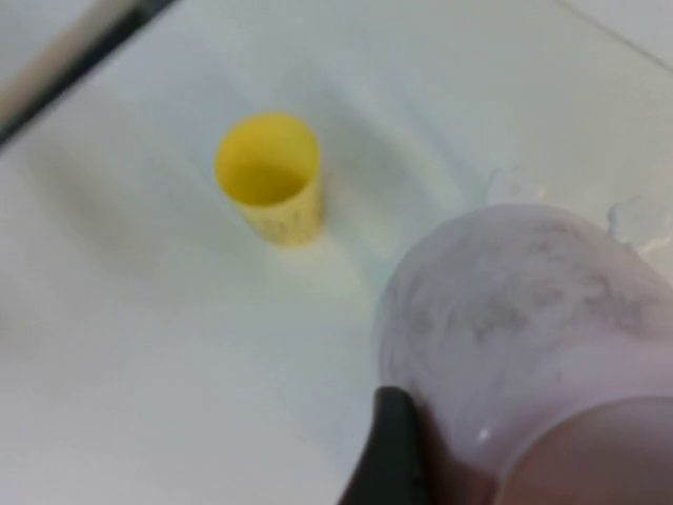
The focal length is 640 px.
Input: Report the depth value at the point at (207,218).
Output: The point at (207,218) sits about 54.6 cm away.
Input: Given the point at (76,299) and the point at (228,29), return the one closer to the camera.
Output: The point at (76,299) is closer to the camera.
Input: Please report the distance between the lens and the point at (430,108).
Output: Around 56.3 cm.
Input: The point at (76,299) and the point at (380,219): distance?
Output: 25.9 cm or so.
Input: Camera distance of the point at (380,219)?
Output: Looks like 52.7 cm.
